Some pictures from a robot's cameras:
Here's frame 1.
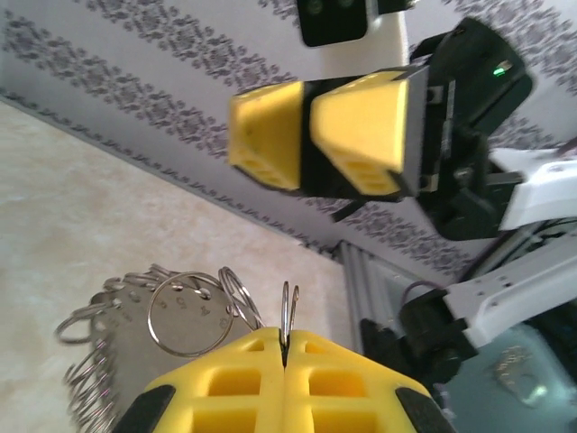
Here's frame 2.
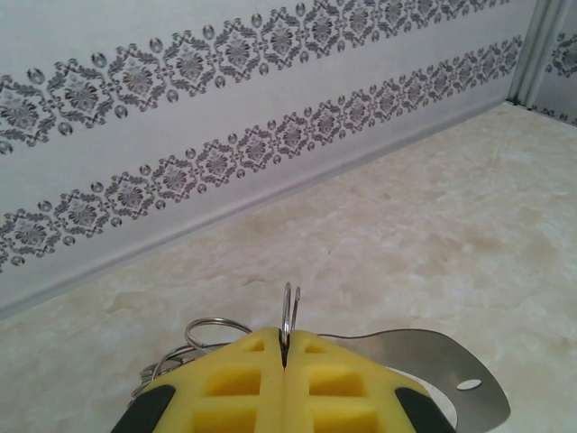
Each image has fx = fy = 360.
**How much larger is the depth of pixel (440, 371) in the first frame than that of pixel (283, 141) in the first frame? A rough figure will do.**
237 mm

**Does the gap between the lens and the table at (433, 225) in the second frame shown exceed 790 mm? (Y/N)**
N

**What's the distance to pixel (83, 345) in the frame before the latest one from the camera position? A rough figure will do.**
335 mm

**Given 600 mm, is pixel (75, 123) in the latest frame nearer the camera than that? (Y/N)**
Y

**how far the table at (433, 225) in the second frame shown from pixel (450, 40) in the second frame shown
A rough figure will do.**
334 mm

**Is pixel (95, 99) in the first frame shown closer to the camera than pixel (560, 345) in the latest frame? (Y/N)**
N

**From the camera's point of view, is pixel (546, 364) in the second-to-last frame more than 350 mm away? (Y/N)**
Y

